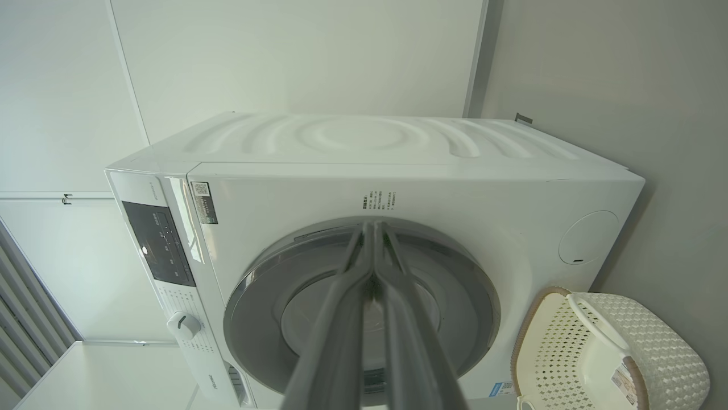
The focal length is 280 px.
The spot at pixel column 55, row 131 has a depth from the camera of 88cm.
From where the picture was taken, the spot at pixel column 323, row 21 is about 81cm away.
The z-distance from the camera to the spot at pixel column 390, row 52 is 86cm.
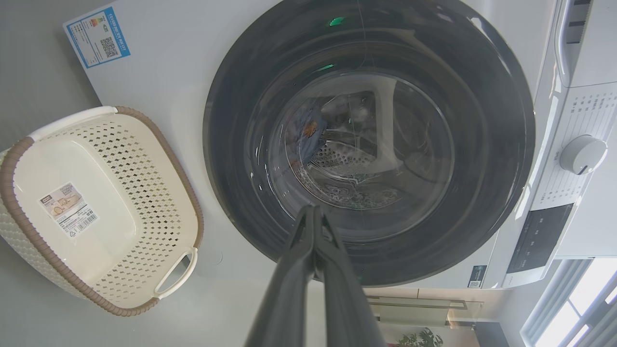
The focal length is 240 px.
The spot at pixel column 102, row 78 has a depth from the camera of 33cm.
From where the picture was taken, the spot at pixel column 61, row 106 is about 34cm away.
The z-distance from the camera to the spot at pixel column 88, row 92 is 34cm.
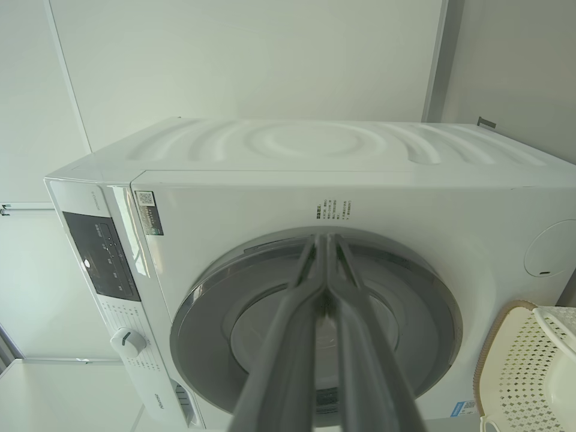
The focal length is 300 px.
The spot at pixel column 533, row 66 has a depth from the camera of 50cm.
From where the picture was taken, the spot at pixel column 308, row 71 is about 90cm away.
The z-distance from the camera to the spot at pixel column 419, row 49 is 89cm.
